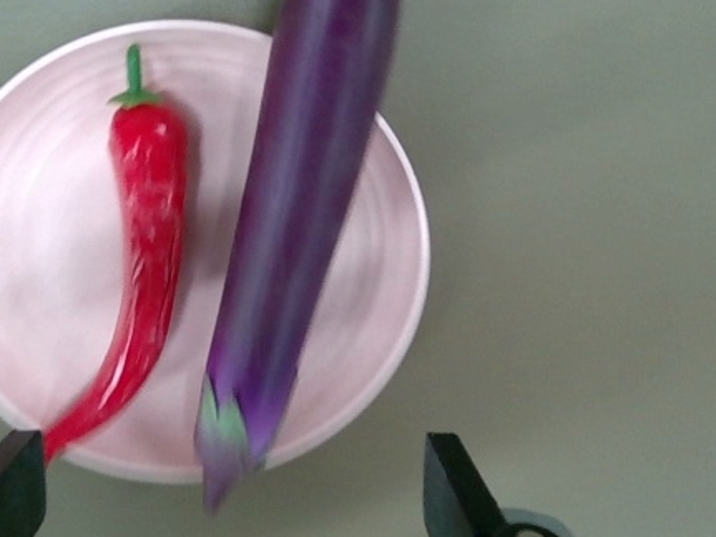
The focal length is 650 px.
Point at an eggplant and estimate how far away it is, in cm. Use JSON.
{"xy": [336, 25], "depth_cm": 20.1}
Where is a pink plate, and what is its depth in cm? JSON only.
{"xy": [24, 233], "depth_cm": 26.8}
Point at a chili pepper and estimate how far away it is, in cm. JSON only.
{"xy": [148, 130], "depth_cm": 23.9}
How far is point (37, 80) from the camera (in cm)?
23.7
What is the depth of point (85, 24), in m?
0.25
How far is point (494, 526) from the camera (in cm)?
11.4
